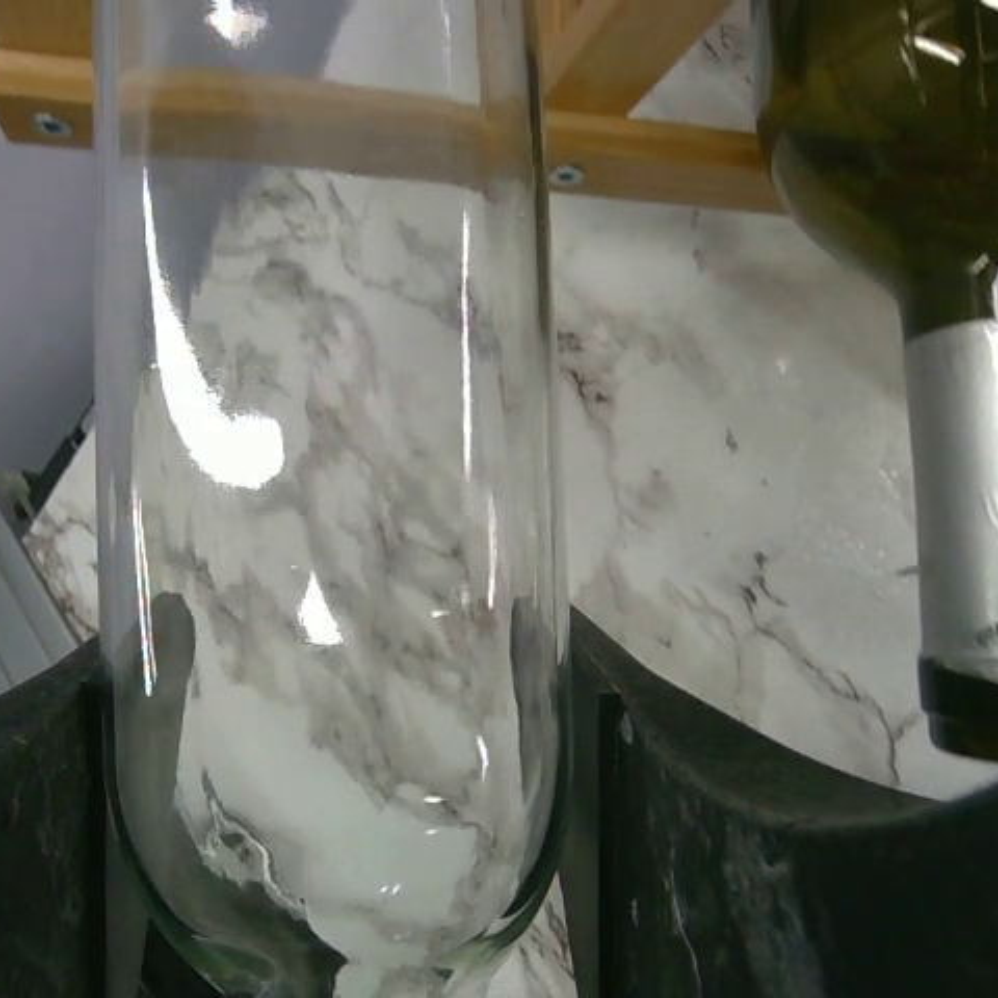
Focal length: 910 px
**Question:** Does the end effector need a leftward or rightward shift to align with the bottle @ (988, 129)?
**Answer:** right

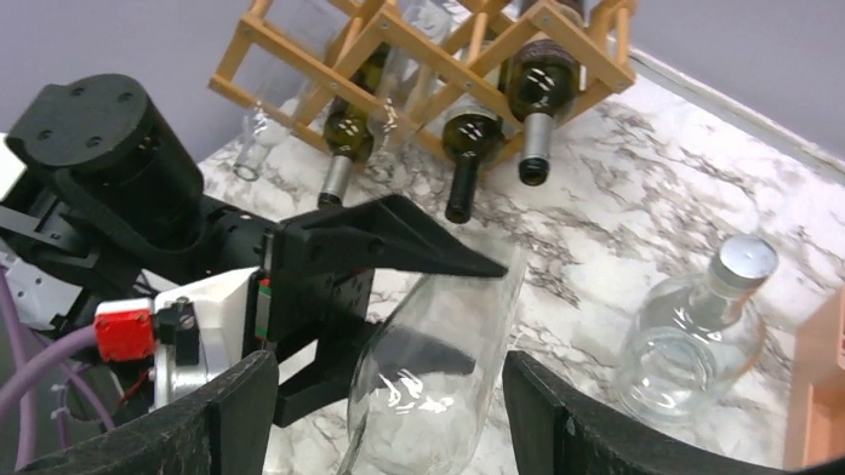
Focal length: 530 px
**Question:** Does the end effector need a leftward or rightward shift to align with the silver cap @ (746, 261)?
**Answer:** right

